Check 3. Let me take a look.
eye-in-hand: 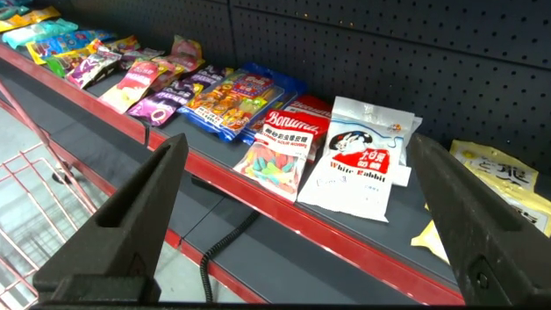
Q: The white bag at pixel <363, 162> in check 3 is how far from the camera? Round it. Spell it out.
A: forty-five centimetres
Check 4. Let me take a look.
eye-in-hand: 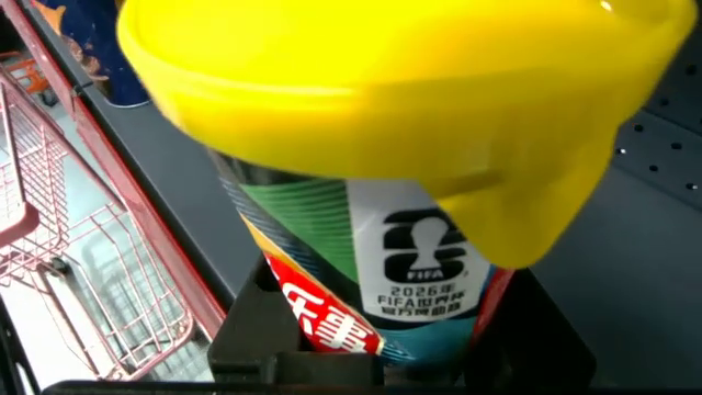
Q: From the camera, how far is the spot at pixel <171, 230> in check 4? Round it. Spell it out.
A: twenty-seven centimetres
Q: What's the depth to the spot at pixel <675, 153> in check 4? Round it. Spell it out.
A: twenty-five centimetres
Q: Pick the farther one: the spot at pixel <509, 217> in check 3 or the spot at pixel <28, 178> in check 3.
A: the spot at pixel <28, 178> in check 3
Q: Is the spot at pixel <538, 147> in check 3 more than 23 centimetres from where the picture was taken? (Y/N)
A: Y
